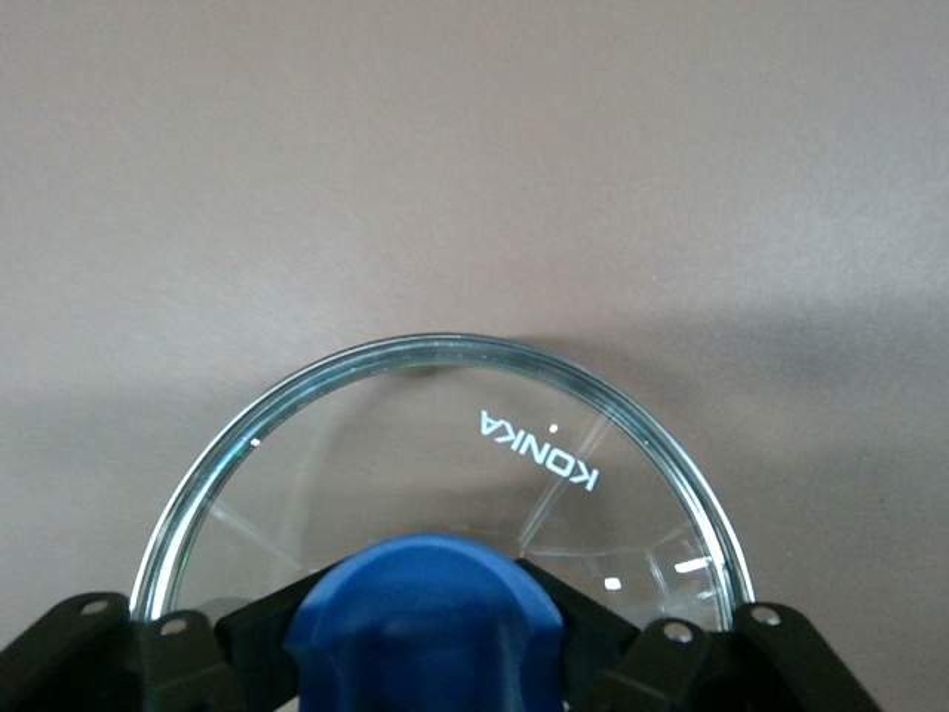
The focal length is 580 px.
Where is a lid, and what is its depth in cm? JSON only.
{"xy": [482, 438], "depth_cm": 22.0}
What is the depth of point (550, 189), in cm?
22.0
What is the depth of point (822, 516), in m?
0.217
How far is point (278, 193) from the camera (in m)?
0.227
